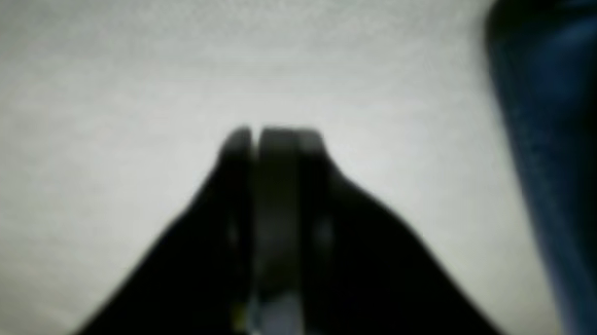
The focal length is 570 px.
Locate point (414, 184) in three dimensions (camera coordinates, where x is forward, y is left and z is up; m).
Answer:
(1.030, -0.210, -0.033)

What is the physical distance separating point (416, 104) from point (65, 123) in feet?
1.85

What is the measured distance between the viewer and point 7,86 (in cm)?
86.4

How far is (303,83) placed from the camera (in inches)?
34.35

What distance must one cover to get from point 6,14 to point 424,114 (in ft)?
2.05

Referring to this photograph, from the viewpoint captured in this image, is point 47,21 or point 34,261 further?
point 34,261

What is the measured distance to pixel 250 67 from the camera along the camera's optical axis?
0.85 m

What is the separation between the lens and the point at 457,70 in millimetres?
855

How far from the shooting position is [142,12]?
0.78m

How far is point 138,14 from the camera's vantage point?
785mm

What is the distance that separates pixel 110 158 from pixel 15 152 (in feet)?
0.52

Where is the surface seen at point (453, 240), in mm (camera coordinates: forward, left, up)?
(1139, -314, -151)

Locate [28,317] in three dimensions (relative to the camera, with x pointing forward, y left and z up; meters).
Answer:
(1.357, 0.667, -0.371)

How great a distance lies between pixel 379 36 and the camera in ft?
2.67

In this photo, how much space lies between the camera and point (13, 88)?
0.87 m

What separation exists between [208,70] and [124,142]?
0.21 meters

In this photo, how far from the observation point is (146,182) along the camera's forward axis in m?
1.02

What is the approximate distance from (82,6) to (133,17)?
0.07 metres

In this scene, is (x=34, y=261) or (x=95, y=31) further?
(x=34, y=261)

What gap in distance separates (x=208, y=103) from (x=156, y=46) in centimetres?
12.1
